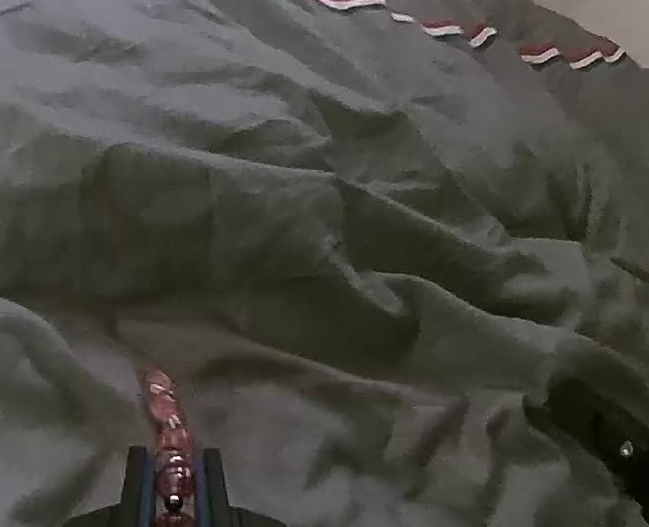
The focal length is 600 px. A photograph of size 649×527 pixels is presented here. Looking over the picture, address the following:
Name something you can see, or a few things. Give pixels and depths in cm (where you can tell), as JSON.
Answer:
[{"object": "pink bead bracelet", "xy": [171, 470]}, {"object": "grey duvet", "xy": [83, 186], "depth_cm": 18.3}]

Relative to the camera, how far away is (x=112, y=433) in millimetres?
156

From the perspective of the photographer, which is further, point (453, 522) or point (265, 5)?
point (265, 5)

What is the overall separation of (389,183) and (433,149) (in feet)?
0.133

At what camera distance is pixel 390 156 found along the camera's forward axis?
0.989 ft

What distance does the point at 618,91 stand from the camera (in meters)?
0.573

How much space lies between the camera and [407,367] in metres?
0.239

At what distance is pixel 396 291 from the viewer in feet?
0.809

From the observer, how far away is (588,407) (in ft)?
0.631

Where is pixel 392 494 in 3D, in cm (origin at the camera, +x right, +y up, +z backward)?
(2.5, -7.6, -19.4)

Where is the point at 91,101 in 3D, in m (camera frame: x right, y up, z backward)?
(-0.089, 0.066, -0.222)

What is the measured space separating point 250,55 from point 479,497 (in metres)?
0.237

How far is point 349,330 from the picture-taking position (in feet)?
0.741

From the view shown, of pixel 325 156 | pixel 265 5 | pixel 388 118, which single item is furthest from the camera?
pixel 265 5

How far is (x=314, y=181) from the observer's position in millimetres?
229

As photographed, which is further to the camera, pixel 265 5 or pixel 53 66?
pixel 265 5

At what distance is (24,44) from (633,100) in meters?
0.574

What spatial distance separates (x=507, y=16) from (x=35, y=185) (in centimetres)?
55.5
